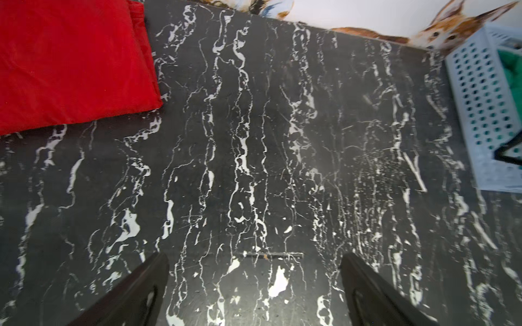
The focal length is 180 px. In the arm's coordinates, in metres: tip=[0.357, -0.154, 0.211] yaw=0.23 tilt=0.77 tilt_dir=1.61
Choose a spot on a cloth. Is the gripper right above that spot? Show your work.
Cloth: at (77, 66)
Going straight down, the gripper lands at: (233, 231)
Error right in the image ≈ -0.225 m
Error up in the image ≈ 0.211 m
Image right, in the arm's axes = (cos(yaw), sin(yaw)) = (cos(0.23), sin(0.23)) = (0.974, 0.228)
Image up, in the arm's axes = (-sin(yaw), cos(yaw)) = (-0.228, 0.974)
Move = error right * image right + error up * image up = -0.225 * (0.974, 0.228) + 0.211 * (-0.228, 0.974) = (-0.267, 0.154) m
New position = tip + move = (0.357, -0.154) + (-0.267, 0.154) = (0.090, 0.000) m
Length of the move = sqrt((-0.267)^2 + 0.154^2) = 0.308 m
Lined up (within 0.02 m)? 0.308 >= 0.02, so no
